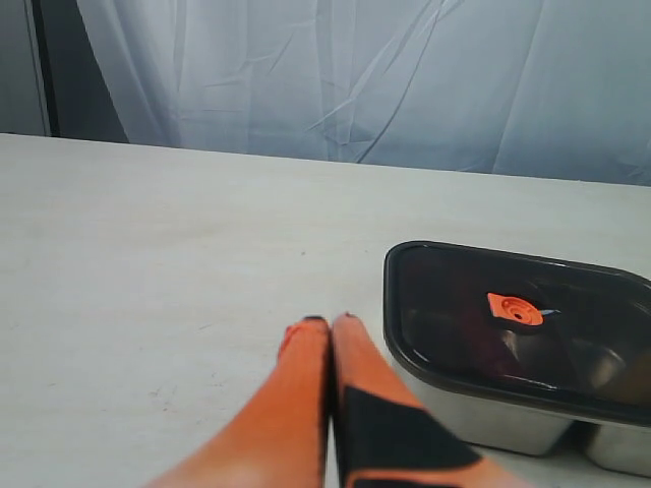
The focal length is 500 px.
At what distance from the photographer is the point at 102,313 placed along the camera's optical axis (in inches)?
15.41

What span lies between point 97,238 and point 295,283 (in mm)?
194

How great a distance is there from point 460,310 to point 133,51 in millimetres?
608

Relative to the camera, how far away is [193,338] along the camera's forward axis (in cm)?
38.1

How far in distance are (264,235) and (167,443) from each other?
249mm

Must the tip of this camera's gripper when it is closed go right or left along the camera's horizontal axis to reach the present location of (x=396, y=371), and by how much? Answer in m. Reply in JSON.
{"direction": "right", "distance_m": 0.044}

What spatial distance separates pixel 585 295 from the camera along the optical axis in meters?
0.42

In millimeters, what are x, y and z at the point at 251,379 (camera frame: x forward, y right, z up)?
(354, -51, -112)

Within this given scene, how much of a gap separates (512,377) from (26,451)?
0.28 meters

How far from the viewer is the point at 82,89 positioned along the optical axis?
37.84 inches

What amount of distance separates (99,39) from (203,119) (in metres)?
0.18

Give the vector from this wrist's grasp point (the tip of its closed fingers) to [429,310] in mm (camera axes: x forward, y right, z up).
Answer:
(227, 71, -30)

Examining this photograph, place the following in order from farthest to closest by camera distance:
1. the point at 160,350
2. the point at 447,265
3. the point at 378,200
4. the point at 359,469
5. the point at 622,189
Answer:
1. the point at 622,189
2. the point at 378,200
3. the point at 447,265
4. the point at 160,350
5. the point at 359,469

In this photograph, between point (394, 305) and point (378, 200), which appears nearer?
point (394, 305)

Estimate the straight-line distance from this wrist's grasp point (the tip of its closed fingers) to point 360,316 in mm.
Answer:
314

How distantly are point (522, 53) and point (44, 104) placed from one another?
88.0cm

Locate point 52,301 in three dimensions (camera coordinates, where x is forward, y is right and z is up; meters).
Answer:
(0.397, -0.213, -0.063)

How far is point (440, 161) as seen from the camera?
32.44 inches

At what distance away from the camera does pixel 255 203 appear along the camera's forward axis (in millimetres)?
575

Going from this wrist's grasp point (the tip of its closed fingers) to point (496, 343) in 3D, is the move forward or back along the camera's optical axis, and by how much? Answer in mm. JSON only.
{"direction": "forward", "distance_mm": 206}

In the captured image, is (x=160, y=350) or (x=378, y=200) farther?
(x=378, y=200)

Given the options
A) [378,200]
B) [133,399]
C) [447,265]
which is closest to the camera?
[133,399]

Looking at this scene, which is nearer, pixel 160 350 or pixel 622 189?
pixel 160 350

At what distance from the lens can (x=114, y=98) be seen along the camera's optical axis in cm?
78.2

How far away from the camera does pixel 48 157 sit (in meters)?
0.61

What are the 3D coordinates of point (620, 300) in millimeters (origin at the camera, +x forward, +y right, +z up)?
(415, 244, -65)

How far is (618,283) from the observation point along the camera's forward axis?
16.24 inches
